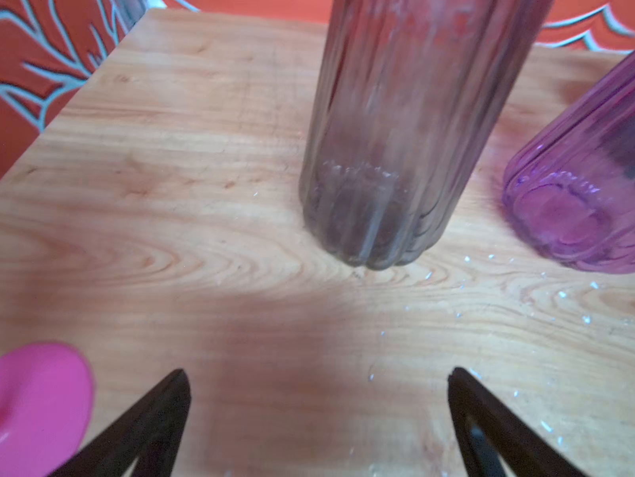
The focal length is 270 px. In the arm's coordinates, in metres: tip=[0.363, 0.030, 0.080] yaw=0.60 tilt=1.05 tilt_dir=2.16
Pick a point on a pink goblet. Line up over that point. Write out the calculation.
Pink goblet: pixel (12, 404)
Spot straight below the gripper: (312, 396)
Error right in the picture: about -0.153 m
Error up in the picture: about -0.003 m
Picture right, in the arm's axes = (cos(yaw), sin(yaw)) = (cos(0.60), sin(0.60)) = (0.825, 0.565)
Picture up, in the arm's axes = (-sin(yaw), cos(yaw)) = (-0.565, 0.825)
Move = error right * picture right + error up * picture up = -0.153 * (0.825, 0.565) + (-0.003) * (-0.565, 0.825) = (-0.125, -0.089) m
Goal = tip + move = (0.363, 0.030) + (-0.125, -0.089) = (0.238, -0.059) m
Distance to move = sqrt((-0.125)^2 + (-0.089)^2) = 0.153 m
Lined up to begin with (within 0.02 m)? 0.153 >= 0.02, so no
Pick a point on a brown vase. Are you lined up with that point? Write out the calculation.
Brown vase: pixel (395, 136)
Spot straight below the gripper: (312, 396)
Error right in the picture: about 0.030 m
Error up in the picture: about 0.074 m
Picture right, in the arm's axes = (cos(yaw), sin(yaw)) = (cos(0.60), sin(0.60)) = (0.825, 0.565)
Picture up, in the arm's axes = (-sin(yaw), cos(yaw)) = (-0.565, 0.825)
Move = error right * picture right + error up * picture up = 0.030 * (0.825, 0.565) + 0.074 * (-0.565, 0.825) = (-0.017, 0.078) m
Goal = tip + move = (0.363, 0.030) + (-0.017, 0.078) = (0.346, 0.108) m
Distance to move = sqrt((-0.017)^2 + 0.078^2) = 0.080 m
Lined up (within 0.02 m)? 0.080 >= 0.02, so no
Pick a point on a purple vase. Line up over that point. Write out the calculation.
Purple vase: pixel (605, 185)
Spot straight below the gripper: (312, 396)
Error right in the picture: about 0.166 m
Error up in the picture: about 0.092 m
Picture right, in the arm's axes = (cos(yaw), sin(yaw)) = (cos(0.60), sin(0.60)) = (0.825, 0.565)
Picture up, in the arm's axes = (-sin(yaw), cos(yaw)) = (-0.565, 0.825)
Move = error right * picture right + error up * picture up = 0.166 * (0.825, 0.565) + 0.092 * (-0.565, 0.825) = (0.085, 0.170) m
Goal = tip + move = (0.363, 0.030) + (0.085, 0.170) = (0.448, 0.200) m
Distance to move = sqrt(0.085^2 + 0.170^2) = 0.190 m
Lined up to begin with (within 0.02 m)? 0.190 >= 0.02, so no
